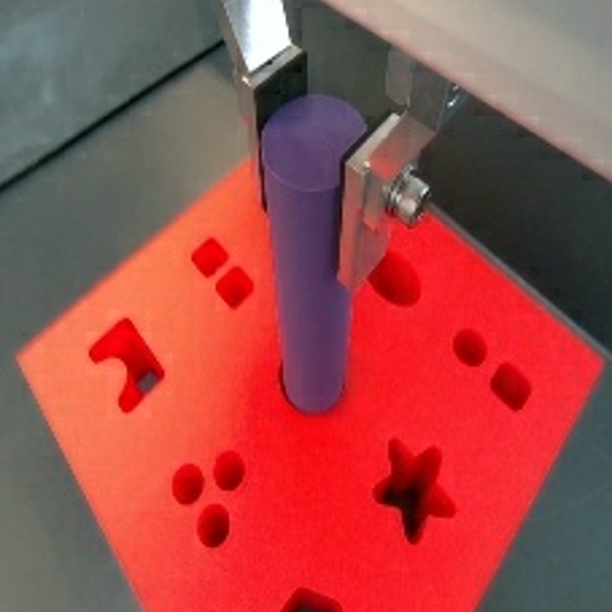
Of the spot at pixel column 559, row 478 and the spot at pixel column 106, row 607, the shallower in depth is the spot at pixel column 106, row 607.
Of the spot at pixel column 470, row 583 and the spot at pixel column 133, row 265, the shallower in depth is the spot at pixel column 470, row 583.
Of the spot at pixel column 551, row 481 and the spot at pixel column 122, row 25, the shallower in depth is the spot at pixel column 551, row 481.
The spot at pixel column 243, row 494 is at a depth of 195 millimeters.
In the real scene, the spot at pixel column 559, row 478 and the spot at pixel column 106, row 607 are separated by 260 millimeters, point to point.
